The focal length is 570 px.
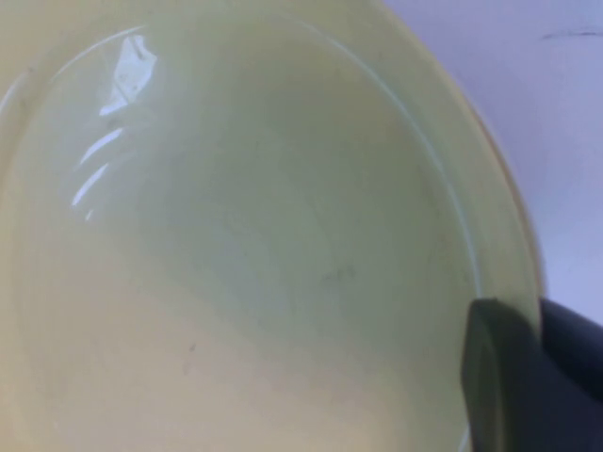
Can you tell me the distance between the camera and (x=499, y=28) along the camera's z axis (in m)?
0.18

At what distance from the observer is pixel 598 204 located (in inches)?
6.59

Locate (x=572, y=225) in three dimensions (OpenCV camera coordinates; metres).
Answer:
(0.082, -0.002, 0.170)

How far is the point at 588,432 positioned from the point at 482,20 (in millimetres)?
143

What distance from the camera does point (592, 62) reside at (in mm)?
168

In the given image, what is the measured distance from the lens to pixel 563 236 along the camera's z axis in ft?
0.56

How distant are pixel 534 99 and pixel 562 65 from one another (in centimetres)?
1.2

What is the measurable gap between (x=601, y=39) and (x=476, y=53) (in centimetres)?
3.5

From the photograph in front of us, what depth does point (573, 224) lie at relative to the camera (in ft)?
0.56

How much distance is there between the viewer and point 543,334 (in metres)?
0.10

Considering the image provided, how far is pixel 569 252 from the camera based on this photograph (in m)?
0.17

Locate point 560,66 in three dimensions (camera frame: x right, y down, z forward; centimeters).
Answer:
(7.9, -5.0, 17.1)

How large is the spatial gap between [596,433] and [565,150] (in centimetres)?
12.2

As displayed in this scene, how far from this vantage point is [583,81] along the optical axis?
169 millimetres

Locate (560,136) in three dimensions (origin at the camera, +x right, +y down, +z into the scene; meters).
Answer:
(0.079, -0.029, 0.171)

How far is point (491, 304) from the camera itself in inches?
4.39

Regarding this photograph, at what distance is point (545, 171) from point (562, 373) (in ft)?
0.34
